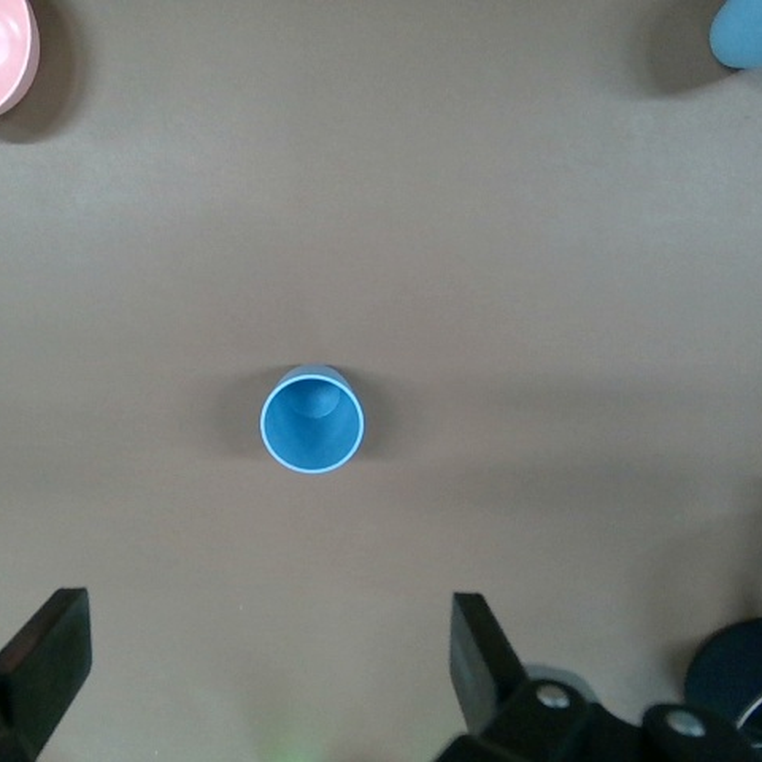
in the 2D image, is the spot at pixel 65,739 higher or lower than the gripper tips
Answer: lower
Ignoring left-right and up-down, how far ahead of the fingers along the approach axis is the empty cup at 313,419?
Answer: about 40.9 cm
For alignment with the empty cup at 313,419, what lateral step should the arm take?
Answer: right: 1.2 cm
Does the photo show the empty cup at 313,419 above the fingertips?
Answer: yes
